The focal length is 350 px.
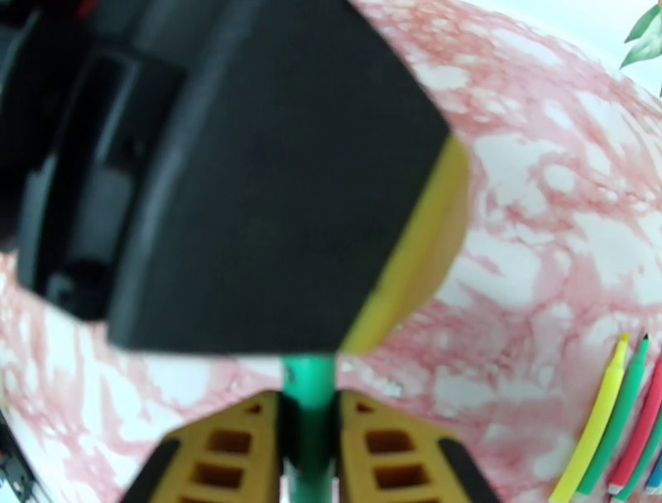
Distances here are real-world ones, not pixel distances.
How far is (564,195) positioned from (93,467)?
1.380 feet

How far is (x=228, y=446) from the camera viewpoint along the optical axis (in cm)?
6.8

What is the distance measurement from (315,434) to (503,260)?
17.0 cm

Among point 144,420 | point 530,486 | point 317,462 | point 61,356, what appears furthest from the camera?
point 61,356

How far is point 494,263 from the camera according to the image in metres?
0.194

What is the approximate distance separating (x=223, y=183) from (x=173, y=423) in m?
0.216

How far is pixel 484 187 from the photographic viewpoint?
8.47 inches

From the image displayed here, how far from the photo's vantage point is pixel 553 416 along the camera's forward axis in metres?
0.145

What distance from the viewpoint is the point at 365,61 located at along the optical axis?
0.038 metres

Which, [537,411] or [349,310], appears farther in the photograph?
[537,411]

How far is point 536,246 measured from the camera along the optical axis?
191mm

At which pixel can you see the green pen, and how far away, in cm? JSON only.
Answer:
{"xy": [307, 385], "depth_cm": 7.9}

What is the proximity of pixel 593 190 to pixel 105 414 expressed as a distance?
1.359 ft

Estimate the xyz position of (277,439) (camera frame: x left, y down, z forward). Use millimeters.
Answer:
(8, 46, 69)

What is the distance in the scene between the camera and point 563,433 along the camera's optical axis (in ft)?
0.452

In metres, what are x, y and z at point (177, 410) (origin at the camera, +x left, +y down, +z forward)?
(0.089, 0.114, 0.194)

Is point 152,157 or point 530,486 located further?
point 530,486

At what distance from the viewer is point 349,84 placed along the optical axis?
0.038m
